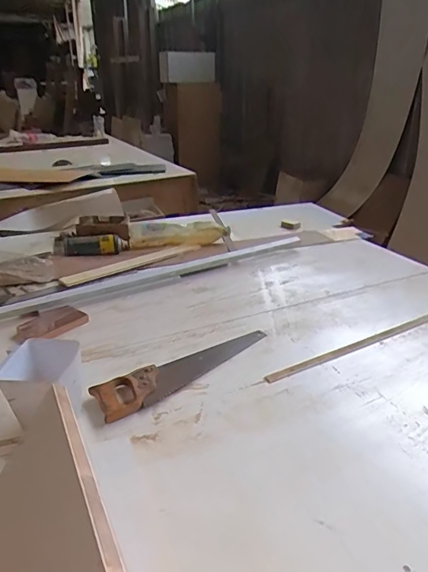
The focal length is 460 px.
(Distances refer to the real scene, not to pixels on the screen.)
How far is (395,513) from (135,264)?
968 mm

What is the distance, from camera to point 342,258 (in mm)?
1396

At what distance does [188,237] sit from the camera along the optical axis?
1.508 m

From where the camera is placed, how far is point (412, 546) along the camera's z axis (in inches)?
21.85

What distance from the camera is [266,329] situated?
3.380ft

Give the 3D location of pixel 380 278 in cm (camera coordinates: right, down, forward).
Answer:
(46.3, -2.2, 127.1)

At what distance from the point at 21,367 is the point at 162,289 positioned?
0.568m

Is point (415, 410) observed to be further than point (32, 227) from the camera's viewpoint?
No

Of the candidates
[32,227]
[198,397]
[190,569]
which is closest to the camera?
[190,569]

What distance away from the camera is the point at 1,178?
2.530m

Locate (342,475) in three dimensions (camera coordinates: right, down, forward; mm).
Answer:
(184, 271, 657)

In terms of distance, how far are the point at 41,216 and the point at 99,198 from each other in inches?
11.38

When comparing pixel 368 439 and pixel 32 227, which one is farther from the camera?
pixel 32 227

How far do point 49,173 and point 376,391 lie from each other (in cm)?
223.6

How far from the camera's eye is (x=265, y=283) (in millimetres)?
1242

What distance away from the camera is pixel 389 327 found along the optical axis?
1.025m

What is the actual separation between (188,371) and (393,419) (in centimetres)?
37.1

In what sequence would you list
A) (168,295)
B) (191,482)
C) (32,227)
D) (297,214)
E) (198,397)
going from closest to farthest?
1. (191,482)
2. (198,397)
3. (168,295)
4. (32,227)
5. (297,214)

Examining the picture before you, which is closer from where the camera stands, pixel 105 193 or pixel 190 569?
pixel 190 569

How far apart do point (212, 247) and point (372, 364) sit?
74.9 cm

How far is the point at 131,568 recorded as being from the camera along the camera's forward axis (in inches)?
21.32

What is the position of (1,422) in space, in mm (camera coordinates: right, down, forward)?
(-356, 227, 767)

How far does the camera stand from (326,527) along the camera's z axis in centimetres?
58.7
